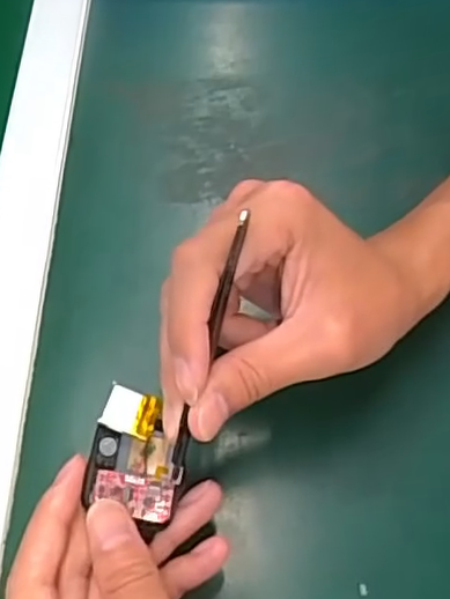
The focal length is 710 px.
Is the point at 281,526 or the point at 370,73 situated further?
the point at 370,73

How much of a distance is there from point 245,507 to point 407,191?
204mm

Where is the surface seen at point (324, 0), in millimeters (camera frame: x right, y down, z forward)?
(72, -220, 514)

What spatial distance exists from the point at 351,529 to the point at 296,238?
0.454ft

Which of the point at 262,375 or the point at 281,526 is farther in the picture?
the point at 281,526

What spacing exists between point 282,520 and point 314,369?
0.090 metres

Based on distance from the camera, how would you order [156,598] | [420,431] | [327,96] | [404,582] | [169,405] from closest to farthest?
[156,598] < [169,405] < [404,582] < [420,431] < [327,96]

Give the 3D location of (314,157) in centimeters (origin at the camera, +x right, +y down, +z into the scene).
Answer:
(5.3, -8.6, 43.0)

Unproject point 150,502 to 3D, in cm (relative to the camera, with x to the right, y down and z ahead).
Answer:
(-2.9, 7.7, 27.8)

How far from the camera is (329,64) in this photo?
18.69 inches

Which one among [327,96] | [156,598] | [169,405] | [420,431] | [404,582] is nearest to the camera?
[156,598]

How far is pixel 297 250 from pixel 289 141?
17.0 cm

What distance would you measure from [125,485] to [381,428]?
5.43 inches

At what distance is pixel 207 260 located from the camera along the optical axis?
262mm

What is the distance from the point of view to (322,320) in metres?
0.280

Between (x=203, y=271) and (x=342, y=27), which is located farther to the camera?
(x=342, y=27)

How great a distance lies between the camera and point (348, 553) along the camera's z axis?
1.079 ft

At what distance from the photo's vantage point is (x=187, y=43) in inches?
18.87

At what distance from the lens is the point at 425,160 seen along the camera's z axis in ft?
1.410

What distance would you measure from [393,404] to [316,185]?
0.136 m

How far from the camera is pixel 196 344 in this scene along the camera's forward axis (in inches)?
10.31

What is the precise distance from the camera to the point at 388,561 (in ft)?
1.074
